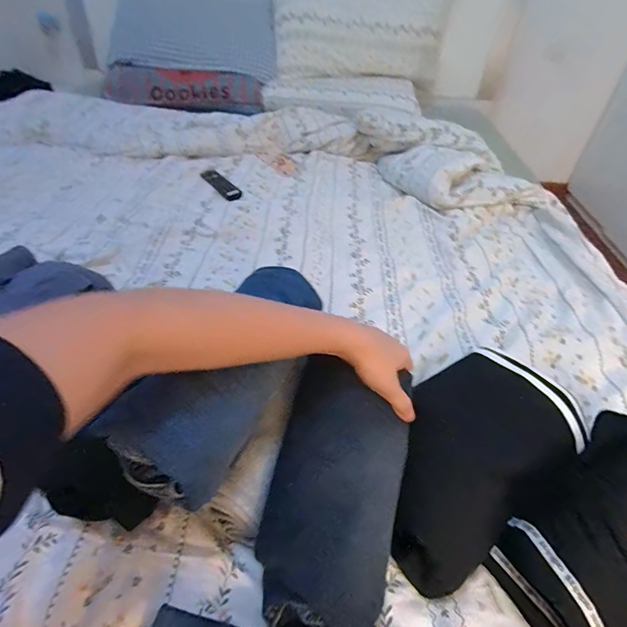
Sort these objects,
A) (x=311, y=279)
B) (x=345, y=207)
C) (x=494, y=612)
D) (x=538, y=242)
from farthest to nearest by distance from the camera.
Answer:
1. (x=345, y=207)
2. (x=538, y=242)
3. (x=311, y=279)
4. (x=494, y=612)

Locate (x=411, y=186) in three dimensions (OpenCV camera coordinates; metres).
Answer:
(0.244, -0.317, 0.937)

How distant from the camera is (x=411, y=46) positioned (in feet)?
4.79

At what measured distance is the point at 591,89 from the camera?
6.157 feet

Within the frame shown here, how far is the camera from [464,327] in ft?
1.99

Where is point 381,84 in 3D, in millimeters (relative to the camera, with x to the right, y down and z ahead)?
(269, -907, 1488)

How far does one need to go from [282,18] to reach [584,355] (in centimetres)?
161.6

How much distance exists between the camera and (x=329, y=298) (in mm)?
671

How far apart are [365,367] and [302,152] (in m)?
0.94

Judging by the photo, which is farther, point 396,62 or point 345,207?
point 396,62

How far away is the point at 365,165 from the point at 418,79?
2.373 ft

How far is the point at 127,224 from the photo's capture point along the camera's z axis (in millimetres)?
822

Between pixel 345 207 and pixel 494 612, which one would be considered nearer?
pixel 494 612

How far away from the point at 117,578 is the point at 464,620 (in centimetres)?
31.5

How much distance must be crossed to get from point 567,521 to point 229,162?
1.06 m

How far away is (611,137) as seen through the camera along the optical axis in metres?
2.04

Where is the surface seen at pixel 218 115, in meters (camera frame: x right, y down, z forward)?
(-0.327, -0.677, 1.290)

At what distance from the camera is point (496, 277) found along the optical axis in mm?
728

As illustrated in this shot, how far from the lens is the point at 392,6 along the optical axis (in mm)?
1413

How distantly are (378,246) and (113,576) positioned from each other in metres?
0.67

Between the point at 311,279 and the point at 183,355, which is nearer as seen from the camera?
the point at 183,355

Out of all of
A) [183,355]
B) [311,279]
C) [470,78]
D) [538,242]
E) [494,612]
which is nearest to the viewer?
[183,355]

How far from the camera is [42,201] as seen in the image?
2.913 feet
